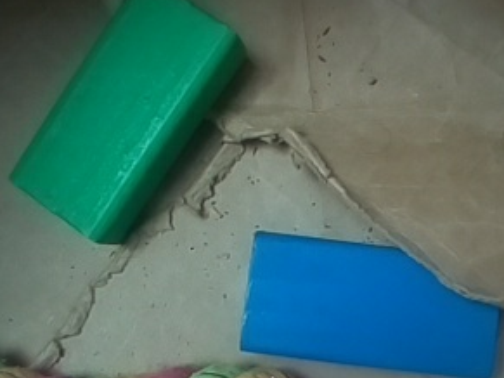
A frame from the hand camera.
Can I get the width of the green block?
3.1 centimeters.

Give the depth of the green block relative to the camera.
13.6 centimeters.

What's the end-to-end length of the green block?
5.9 centimeters.

